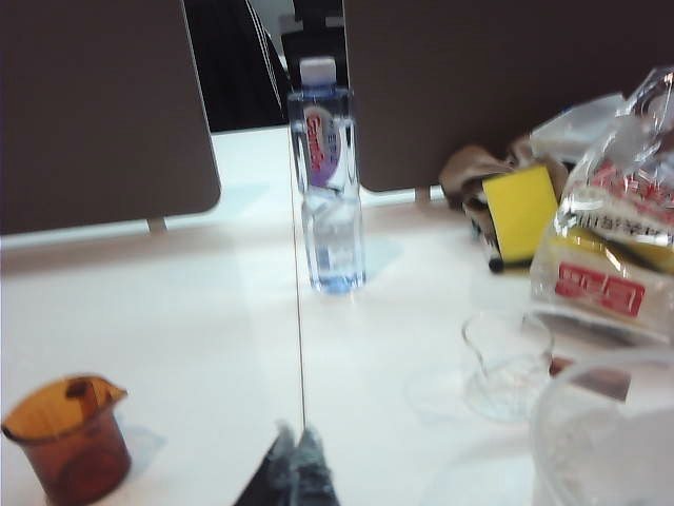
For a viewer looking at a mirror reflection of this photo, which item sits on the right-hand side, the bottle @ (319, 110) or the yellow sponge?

The bottle

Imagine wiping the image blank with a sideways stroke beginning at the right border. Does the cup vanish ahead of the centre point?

Yes

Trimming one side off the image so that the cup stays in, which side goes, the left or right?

Left

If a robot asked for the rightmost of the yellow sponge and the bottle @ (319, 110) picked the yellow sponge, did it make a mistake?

No

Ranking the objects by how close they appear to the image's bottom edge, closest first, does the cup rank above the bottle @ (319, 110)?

Yes

